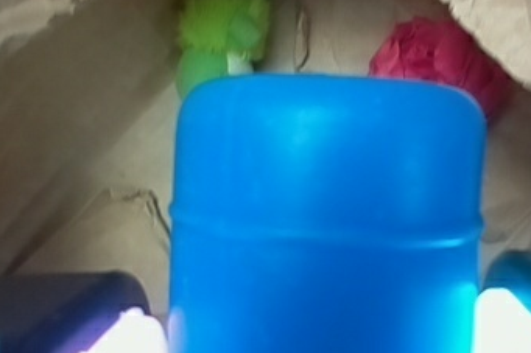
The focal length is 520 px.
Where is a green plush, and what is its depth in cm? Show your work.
Location: (223, 22)
Edge pixels: (179, 17), (267, 31)
Apparent size = √((267 − 179)² + (31 − 17)²) = 89 px
Actual size ≈ 3.8 cm
Depth = focal length × actual size ÷ apparent size = 520 × 3.8 ÷ 89 = 22.2 cm
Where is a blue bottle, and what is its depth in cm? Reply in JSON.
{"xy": [327, 218], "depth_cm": 5.9}
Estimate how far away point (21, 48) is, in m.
0.162
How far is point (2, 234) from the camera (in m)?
0.227
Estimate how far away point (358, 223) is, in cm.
5.9
